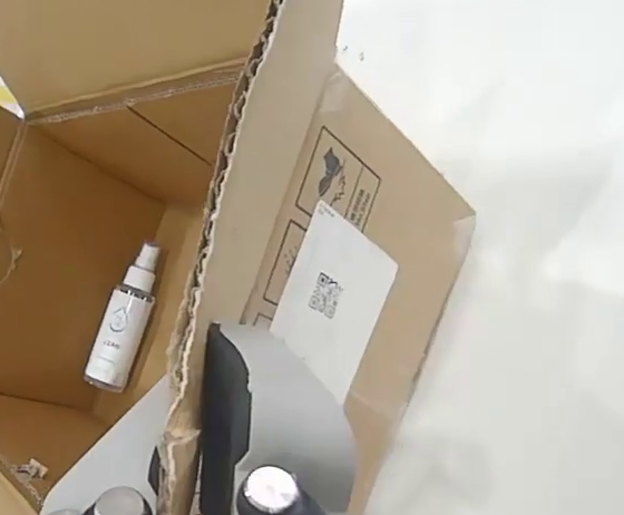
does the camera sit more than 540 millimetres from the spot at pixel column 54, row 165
nope
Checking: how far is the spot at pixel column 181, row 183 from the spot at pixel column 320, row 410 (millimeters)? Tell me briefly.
About 344 millimetres, straight-line.
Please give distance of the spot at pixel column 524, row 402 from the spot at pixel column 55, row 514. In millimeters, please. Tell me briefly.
Just about 274 millimetres.
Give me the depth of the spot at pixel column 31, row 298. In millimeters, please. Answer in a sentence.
It's roughly 386 millimetres from the lens.
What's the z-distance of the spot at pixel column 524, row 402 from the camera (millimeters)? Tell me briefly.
Around 299 millimetres.
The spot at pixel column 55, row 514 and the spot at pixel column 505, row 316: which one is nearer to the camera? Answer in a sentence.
That's the spot at pixel column 55, row 514.
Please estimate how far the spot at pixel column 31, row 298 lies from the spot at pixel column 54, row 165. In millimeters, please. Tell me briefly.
Somewhere around 101 millimetres.
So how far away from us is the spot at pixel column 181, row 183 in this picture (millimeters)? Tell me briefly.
415 millimetres from the camera.
